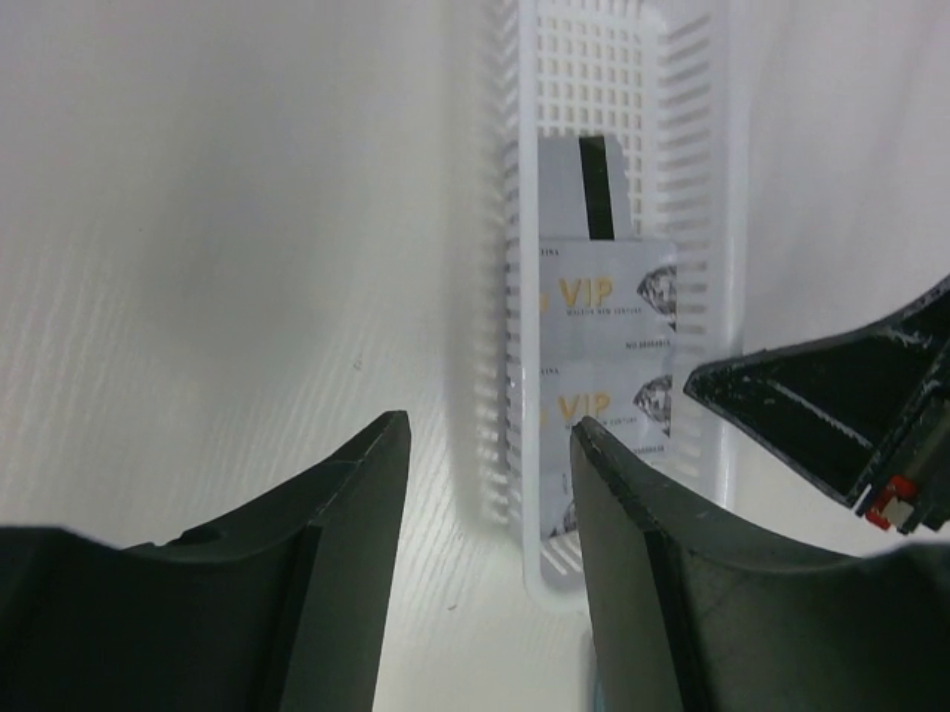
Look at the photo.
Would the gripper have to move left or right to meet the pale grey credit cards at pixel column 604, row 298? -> right
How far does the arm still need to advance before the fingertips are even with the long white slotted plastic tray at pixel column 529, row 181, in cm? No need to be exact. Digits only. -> 10
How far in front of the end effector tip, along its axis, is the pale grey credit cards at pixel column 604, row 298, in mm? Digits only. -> 108
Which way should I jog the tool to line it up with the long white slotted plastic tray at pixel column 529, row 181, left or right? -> right
